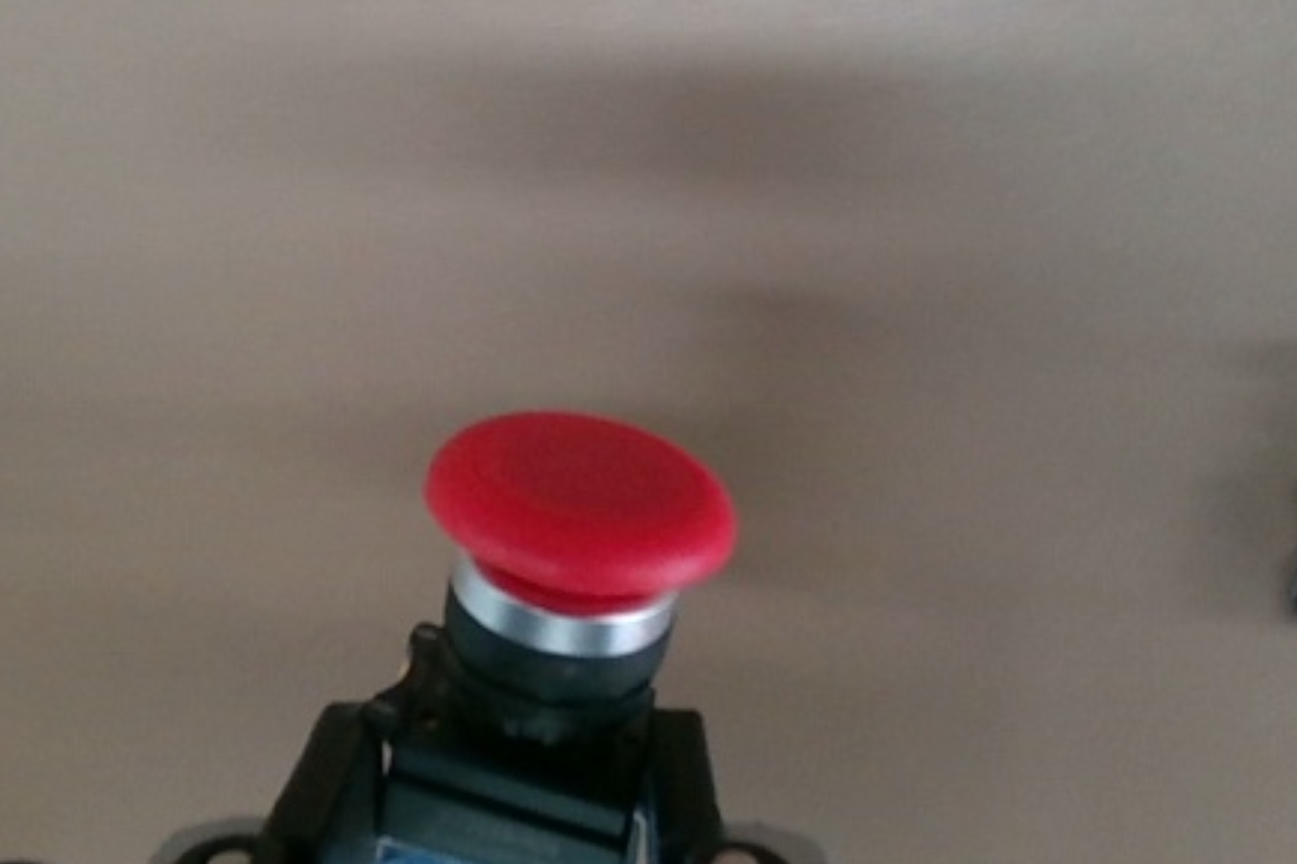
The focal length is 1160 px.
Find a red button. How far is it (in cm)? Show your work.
Pixel: (584, 515)
Opposite edges: (434, 514), (733, 514)
Apparent size = 733 - 434 = 299 px
True size ~ 3.9 cm
Depth = focal length * true size / apparent size = 1160 * 3.9 / 299 = 15.1 cm
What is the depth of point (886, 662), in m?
0.34
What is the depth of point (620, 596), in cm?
14.2
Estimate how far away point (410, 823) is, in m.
0.15
